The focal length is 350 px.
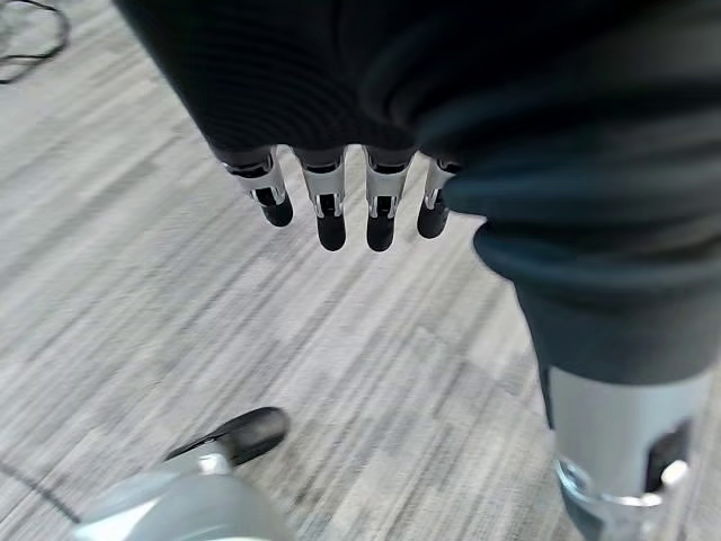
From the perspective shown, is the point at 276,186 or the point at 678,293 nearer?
the point at 678,293

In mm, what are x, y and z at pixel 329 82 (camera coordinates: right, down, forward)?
(-6, -33, 55)

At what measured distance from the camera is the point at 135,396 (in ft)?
1.735

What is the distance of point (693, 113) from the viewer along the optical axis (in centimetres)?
3.9

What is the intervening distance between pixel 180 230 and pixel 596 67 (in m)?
0.668

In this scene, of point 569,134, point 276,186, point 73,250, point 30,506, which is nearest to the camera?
point 569,134

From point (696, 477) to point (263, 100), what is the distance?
3.425ft

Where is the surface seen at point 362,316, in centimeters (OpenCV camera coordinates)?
(-1.1, 4.6, 63.7)

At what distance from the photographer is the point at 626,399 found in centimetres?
5.9

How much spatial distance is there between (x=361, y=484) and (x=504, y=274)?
0.593m

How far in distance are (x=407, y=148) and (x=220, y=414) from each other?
0.568 m

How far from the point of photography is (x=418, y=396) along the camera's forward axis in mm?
623

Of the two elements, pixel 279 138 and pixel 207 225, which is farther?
pixel 207 225

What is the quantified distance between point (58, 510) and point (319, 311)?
44.9cm

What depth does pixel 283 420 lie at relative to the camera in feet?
1.770

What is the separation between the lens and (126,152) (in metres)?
0.619

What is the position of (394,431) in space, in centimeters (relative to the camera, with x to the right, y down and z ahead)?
(4.5, 23.8, 59.9)

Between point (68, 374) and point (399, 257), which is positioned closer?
point (68, 374)

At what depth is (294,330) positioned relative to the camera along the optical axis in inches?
23.77

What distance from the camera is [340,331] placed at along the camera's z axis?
2.037 feet

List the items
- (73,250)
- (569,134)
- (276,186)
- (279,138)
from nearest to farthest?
(569,134) < (279,138) < (276,186) < (73,250)

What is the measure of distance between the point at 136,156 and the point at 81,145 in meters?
0.088

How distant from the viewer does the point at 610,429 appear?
6.4cm
